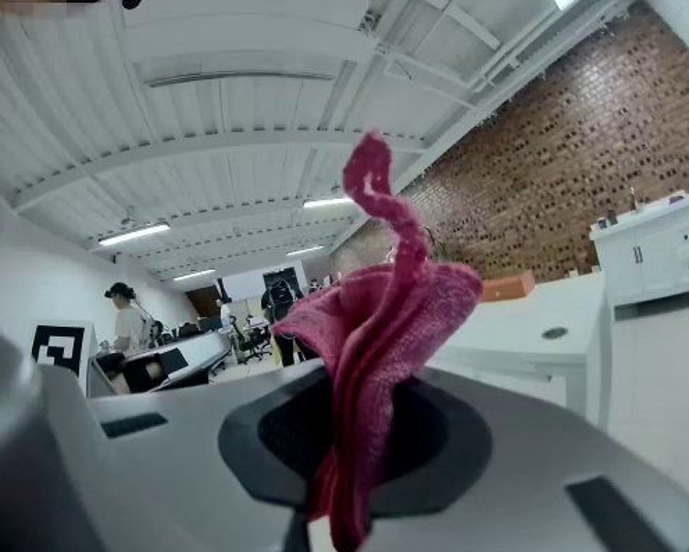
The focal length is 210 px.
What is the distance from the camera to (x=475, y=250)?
8.430 ft

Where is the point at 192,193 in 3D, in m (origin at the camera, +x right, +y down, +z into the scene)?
(-2.254, -1.144, 2.561)

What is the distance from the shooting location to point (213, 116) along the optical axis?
150.6cm

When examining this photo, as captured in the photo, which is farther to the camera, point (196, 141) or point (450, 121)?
point (450, 121)

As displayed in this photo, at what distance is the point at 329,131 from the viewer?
2.226 metres

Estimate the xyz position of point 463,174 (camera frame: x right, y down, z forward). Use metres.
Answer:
(1.622, -1.365, 2.388)

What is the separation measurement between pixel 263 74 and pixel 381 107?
1494mm

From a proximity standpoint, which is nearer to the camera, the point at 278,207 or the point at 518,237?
the point at 518,237

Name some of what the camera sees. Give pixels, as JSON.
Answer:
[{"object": "cloth", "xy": [372, 331]}]

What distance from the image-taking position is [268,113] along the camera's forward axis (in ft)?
5.624

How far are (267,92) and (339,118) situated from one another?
914mm

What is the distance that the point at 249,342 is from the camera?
4673 mm

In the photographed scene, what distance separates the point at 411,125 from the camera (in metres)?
2.419

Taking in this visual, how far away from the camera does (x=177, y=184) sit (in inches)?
87.71

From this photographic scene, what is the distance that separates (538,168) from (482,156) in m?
0.731

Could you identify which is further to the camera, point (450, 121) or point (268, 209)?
point (268, 209)

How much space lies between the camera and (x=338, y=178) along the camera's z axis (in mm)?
3464

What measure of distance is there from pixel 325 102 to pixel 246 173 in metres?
1.474
